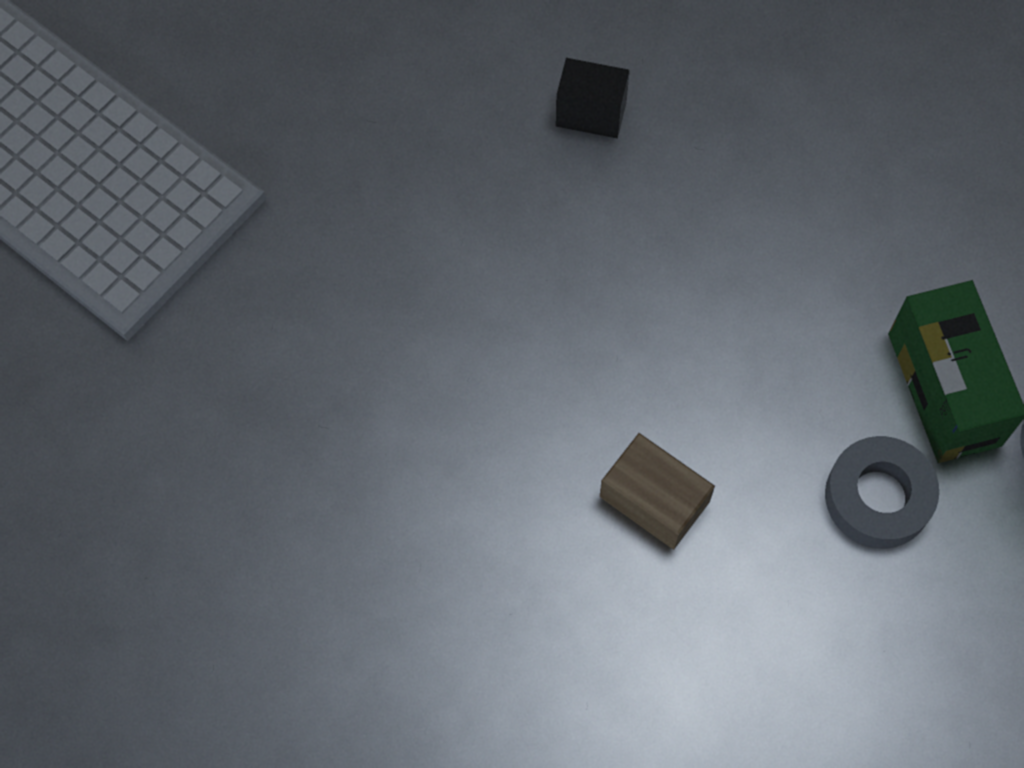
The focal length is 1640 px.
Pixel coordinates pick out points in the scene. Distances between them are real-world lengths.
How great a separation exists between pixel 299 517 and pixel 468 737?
16.8cm

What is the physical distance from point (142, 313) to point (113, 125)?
0.139 m

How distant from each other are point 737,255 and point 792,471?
14.9 cm

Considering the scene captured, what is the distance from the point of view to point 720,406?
3.318ft

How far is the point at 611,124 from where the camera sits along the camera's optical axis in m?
1.069

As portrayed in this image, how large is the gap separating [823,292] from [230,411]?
38.1 centimetres

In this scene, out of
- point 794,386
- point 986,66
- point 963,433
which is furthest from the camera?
point 986,66

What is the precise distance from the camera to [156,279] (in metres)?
1.033

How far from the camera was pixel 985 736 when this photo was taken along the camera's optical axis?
934mm

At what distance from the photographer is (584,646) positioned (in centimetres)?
95.6

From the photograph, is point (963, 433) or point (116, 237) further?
point (116, 237)

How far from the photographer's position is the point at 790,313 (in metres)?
1.034

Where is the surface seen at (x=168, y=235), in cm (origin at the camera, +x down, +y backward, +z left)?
(-9.5, -104.1, 21.9)

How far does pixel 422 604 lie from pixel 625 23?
0.426 metres

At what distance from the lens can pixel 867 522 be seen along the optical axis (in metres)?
0.962

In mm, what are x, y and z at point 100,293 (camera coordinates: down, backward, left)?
(-57, -1027, 258)

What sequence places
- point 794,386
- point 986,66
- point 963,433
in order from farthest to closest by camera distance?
point 986,66 > point 794,386 > point 963,433

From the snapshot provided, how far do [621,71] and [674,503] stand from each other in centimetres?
29.1

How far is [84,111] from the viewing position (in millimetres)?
1077

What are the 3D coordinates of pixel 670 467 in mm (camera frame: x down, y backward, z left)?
(49, -961, -93)

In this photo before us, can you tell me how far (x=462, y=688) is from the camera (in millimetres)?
948
